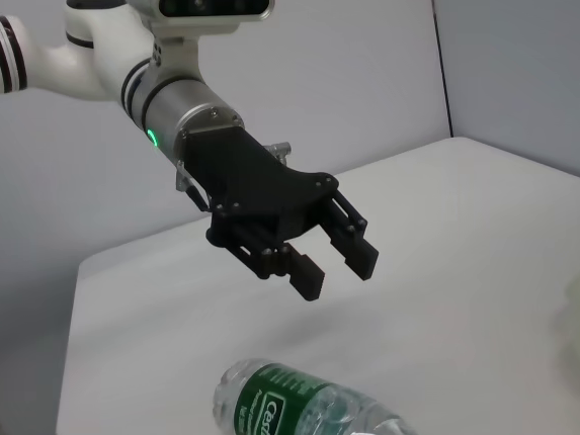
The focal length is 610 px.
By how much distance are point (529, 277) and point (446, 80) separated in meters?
0.48

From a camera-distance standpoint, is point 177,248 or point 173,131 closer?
point 173,131

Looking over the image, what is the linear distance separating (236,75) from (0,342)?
50.4cm

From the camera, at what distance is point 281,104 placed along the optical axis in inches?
35.09

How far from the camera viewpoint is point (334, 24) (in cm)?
87.7

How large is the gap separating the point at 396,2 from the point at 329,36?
0.370 ft

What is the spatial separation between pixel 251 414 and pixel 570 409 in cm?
20.5

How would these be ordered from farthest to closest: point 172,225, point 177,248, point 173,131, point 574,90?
point 172,225, point 177,248, point 574,90, point 173,131

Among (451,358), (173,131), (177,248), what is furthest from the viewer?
(177,248)

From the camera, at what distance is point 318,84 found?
898mm

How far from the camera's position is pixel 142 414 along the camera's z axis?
504 millimetres

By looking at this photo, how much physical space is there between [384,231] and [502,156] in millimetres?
241

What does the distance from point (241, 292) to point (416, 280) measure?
7.39 inches

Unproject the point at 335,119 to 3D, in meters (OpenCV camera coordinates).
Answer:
(0.069, -0.147, 0.925)

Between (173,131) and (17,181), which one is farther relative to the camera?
(17,181)

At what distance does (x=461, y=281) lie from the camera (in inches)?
22.41

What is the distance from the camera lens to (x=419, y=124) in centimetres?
97.1

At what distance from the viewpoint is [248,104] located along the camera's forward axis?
877 millimetres

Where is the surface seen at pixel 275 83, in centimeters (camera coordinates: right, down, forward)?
(-2.0, -19.2, 87.9)

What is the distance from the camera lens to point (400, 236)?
688 millimetres

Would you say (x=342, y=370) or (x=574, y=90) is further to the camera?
(x=574, y=90)

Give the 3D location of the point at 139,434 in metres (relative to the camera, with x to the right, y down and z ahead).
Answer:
(-0.117, 0.169, 0.481)

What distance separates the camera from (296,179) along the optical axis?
0.39 meters
